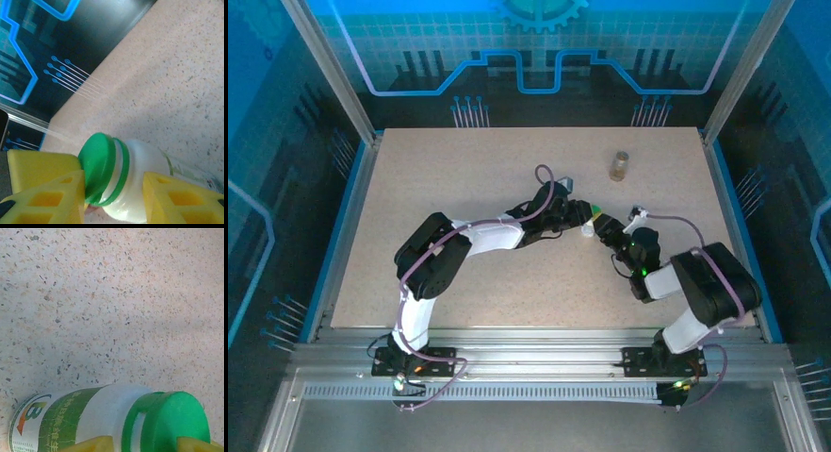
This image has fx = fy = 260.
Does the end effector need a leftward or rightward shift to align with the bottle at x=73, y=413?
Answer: left
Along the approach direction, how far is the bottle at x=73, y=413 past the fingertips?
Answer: around 2.4 cm
